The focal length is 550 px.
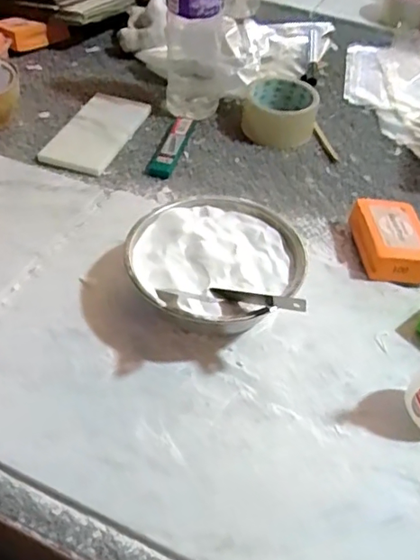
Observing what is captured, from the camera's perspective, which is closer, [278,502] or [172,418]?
[278,502]

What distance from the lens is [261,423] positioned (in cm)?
40.7

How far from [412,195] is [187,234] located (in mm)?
305

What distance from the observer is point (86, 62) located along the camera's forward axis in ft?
2.606

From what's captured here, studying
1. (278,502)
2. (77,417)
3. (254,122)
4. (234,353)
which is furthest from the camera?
(254,122)

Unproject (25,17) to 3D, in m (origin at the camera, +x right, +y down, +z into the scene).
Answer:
(-0.259, -0.366, 0.803)

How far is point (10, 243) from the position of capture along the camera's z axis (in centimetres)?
52.3

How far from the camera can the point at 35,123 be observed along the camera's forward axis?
68.0 centimetres

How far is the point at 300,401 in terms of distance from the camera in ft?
1.379

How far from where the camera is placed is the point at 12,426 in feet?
1.297

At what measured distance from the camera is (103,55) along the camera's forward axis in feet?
2.651

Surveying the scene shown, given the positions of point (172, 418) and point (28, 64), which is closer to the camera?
point (172, 418)

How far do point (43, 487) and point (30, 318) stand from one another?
15.4 centimetres

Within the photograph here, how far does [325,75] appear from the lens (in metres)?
0.806

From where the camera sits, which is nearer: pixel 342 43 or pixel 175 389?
pixel 175 389

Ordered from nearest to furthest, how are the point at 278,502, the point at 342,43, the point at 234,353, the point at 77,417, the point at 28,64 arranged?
1. the point at 278,502
2. the point at 77,417
3. the point at 234,353
4. the point at 28,64
5. the point at 342,43

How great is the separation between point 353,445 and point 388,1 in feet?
2.650

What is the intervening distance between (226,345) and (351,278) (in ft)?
0.483

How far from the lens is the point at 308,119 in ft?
2.244

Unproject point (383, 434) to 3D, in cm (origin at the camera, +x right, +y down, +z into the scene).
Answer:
(13.0, 11.6, 40.7)

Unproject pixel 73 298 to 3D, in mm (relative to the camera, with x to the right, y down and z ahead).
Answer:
(-120, 16, 483)

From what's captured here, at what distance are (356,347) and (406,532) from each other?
0.153 meters

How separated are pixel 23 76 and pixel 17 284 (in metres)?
0.384
